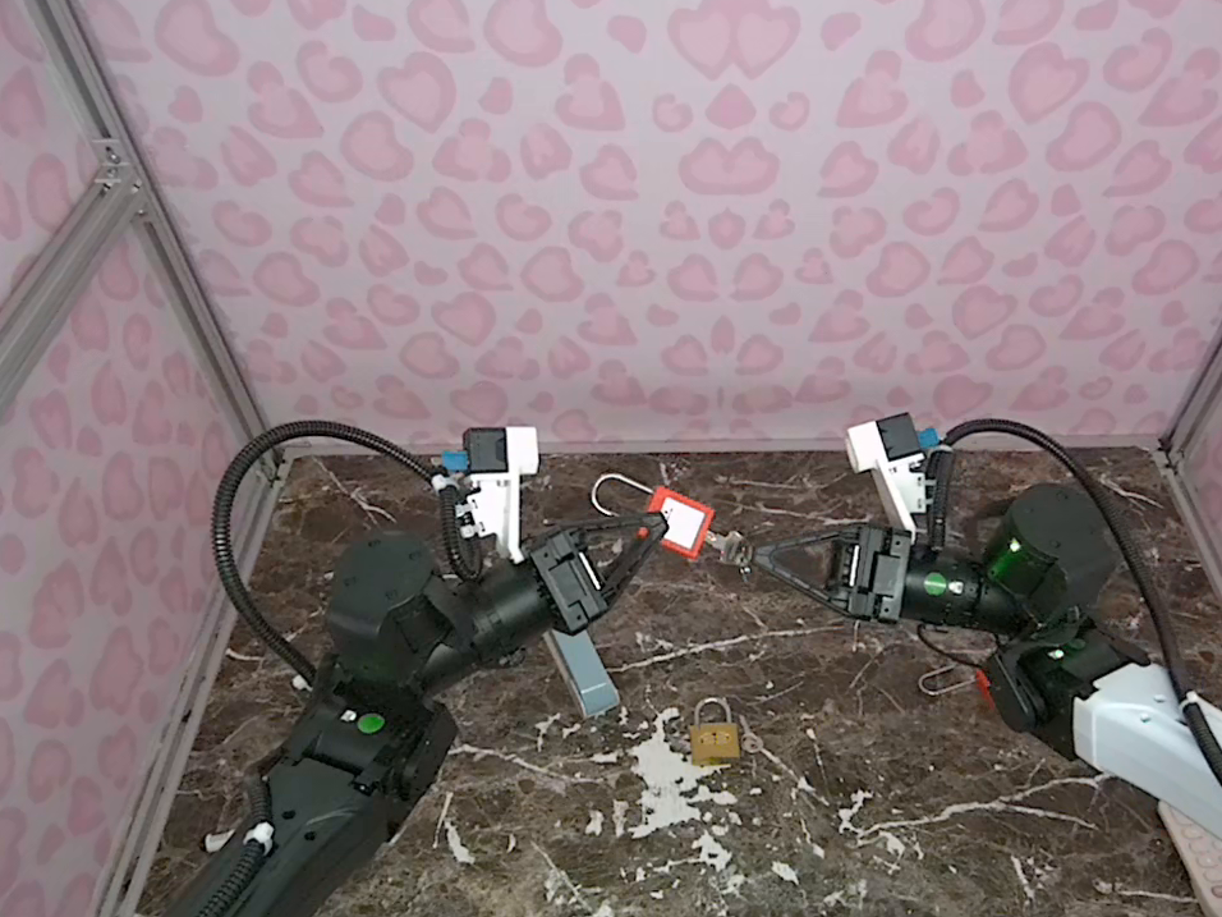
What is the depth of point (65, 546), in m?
0.89
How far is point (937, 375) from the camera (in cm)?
119.2
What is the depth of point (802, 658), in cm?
103.0
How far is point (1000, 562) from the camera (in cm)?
63.2
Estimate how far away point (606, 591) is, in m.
0.64
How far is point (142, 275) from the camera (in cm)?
100.6
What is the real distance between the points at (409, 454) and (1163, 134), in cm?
81.7
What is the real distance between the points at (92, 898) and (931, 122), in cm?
111.3
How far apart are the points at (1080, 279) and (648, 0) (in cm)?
56.7
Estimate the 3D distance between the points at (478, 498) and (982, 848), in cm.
58.9
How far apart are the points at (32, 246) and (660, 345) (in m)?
0.63
